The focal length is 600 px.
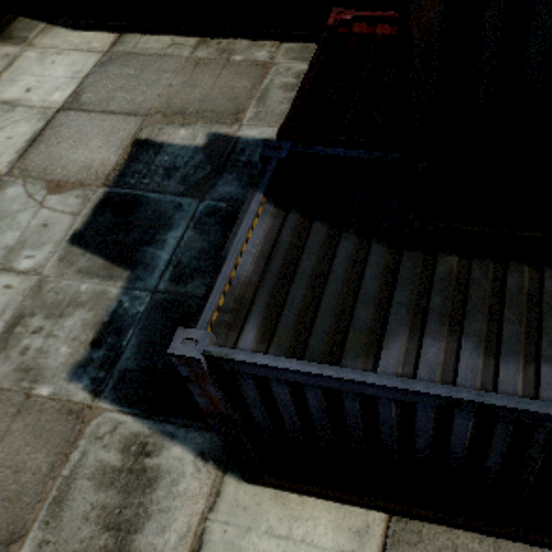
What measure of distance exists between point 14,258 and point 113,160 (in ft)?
8.21

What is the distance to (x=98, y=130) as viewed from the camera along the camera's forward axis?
12004 millimetres

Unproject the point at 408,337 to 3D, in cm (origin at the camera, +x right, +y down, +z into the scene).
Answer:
(108, 48, 471)

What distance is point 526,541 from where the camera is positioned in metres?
6.20

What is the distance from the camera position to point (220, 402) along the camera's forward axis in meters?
5.39

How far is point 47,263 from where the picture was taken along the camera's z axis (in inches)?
393

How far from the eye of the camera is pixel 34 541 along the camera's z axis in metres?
7.25

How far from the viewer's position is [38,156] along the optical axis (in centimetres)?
1177

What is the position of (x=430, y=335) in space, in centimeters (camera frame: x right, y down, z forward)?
(125, 47, 466)

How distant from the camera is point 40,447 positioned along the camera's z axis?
7.98 m

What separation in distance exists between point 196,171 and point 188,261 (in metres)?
2.08

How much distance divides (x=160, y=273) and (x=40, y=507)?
3572mm

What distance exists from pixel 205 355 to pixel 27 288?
591 centimetres

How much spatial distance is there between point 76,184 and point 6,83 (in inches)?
164

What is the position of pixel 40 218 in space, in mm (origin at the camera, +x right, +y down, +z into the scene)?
(-3926, -983, 10679)

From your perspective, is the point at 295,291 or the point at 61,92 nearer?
the point at 295,291

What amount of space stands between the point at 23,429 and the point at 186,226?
12.4ft

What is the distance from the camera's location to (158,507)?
721cm

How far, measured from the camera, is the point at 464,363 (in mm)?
4462
